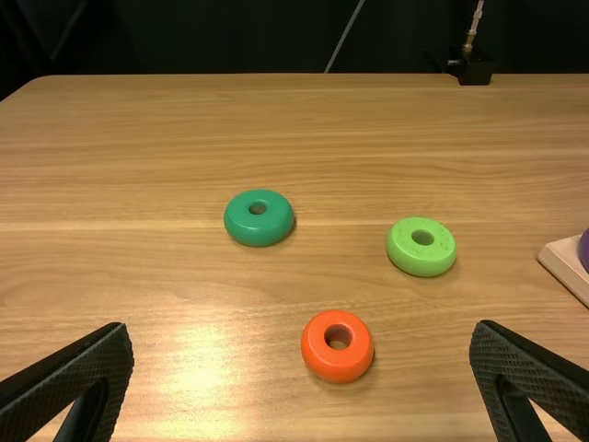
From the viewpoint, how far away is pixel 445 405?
201mm

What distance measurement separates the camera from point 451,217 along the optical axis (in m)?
0.32

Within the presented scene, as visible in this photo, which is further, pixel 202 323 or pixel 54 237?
pixel 54 237

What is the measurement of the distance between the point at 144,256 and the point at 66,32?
0.49 metres

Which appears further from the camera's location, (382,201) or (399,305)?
(382,201)

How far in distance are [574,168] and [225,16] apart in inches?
20.22

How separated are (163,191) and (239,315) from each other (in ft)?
0.54

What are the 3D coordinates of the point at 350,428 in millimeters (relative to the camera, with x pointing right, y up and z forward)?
(28, -113, 193)

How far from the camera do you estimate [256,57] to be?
588 mm

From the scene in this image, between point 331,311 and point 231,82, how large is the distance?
0.43 m

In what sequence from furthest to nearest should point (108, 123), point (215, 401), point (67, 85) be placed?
point (67, 85) > point (108, 123) > point (215, 401)

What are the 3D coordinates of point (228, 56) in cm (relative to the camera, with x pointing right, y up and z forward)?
(-11.3, 26.6, 58.6)

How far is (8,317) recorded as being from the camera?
243 millimetres

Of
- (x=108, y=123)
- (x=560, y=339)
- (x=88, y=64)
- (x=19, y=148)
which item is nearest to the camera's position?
(x=560, y=339)

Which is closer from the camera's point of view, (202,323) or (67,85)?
(202,323)

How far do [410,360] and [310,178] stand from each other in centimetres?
20.0

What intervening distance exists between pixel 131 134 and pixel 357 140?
26.9 centimetres

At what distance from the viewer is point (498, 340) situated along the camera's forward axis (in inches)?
2.84

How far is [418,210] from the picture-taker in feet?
1.07

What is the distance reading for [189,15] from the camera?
550 millimetres

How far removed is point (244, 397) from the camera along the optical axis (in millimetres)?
204

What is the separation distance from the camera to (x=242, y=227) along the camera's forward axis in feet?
0.93

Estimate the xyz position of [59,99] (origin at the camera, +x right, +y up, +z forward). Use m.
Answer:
(-0.335, 0.168, 0.500)
